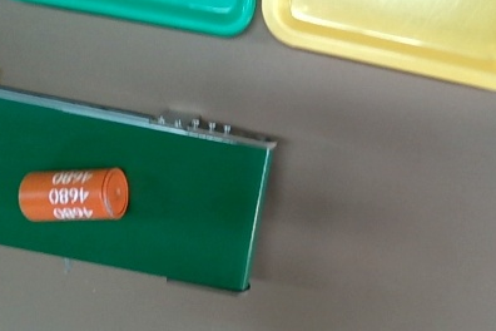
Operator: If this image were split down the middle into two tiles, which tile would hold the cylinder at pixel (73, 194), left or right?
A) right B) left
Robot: B)
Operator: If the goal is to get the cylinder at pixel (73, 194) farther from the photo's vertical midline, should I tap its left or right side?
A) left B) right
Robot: B)
